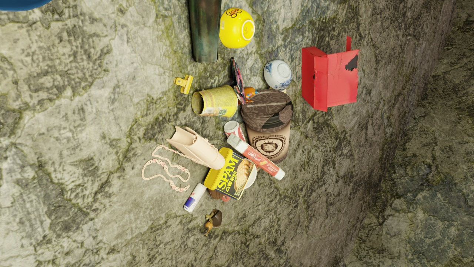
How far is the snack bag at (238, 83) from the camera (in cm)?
101.9
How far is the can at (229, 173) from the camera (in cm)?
106.3
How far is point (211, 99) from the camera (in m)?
0.938
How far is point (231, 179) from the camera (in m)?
1.181
